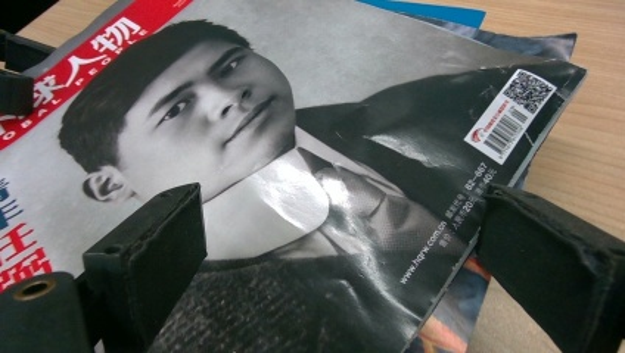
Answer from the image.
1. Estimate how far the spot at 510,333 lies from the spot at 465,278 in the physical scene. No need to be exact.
Around 2 inches
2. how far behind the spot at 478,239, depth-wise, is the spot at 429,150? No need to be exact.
Around 1 inch
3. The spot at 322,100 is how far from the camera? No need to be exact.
Around 6 inches
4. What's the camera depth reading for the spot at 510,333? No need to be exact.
Around 5 inches
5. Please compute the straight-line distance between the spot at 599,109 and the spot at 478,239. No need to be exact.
Around 5 inches
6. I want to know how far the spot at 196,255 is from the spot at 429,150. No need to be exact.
Around 3 inches
